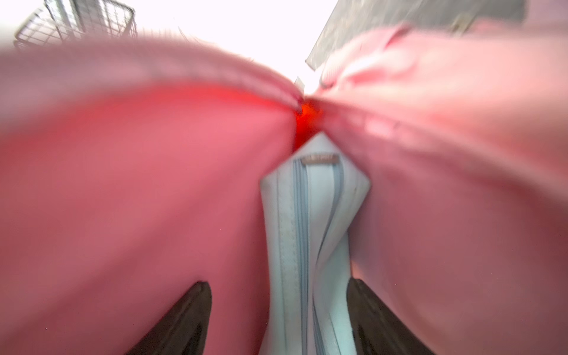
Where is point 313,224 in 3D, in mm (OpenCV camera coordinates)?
(19, 25, 107)

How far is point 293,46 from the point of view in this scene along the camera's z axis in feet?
1.43

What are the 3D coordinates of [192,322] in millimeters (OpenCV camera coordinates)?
(-32, 51, 74)

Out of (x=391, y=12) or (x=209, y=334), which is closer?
(x=209, y=334)

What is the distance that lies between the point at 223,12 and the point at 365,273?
0.47 meters

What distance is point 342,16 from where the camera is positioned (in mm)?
321

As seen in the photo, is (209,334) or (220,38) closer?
(209,334)

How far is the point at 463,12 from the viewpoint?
0.541 ft

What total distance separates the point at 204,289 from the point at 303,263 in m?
0.05

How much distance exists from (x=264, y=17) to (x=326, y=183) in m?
0.41

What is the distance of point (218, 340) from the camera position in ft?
0.34

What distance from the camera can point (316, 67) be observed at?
1.232ft

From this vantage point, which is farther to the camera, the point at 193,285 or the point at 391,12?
the point at 391,12

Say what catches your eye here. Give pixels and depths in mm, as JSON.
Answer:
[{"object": "pale pouch", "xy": [307, 221], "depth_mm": 106}]

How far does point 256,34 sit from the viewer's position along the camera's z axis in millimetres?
414

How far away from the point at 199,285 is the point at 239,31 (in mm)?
460

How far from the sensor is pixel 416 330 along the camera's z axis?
0.11 metres

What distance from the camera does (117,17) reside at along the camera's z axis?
0.35 m
